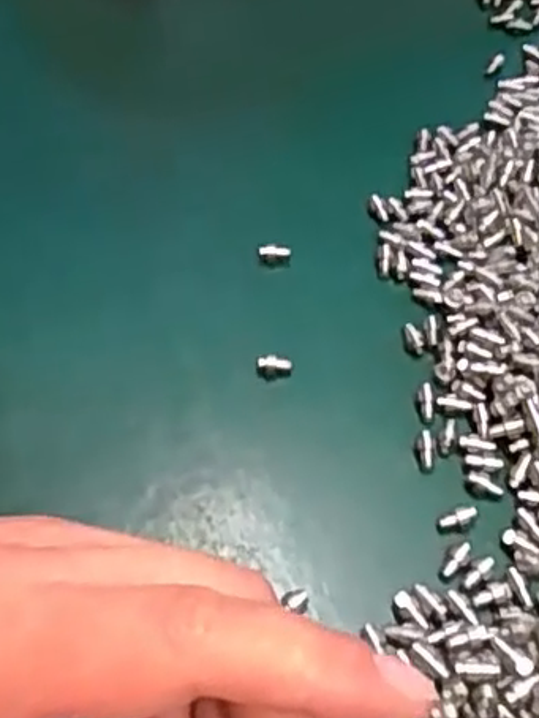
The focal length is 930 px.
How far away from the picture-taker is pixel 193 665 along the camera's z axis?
0.168m

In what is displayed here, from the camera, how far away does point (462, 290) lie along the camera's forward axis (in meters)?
0.285

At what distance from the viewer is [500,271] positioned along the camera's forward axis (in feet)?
0.941

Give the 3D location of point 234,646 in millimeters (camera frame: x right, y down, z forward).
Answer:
(-6, 48, 169)

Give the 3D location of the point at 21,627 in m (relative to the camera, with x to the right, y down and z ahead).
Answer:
(-0.044, 0.047, 0.174)

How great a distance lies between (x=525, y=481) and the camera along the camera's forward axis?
0.254 metres

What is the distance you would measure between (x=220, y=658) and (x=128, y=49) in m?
0.287

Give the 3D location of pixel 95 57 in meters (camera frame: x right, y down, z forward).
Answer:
(-0.074, -0.129, 0.381)

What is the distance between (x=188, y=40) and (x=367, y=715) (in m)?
0.294

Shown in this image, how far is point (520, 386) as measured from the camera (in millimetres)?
263

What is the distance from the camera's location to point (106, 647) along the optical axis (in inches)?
6.66

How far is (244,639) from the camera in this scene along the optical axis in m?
0.170

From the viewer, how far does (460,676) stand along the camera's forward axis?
0.224 metres

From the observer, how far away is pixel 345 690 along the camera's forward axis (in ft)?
0.560
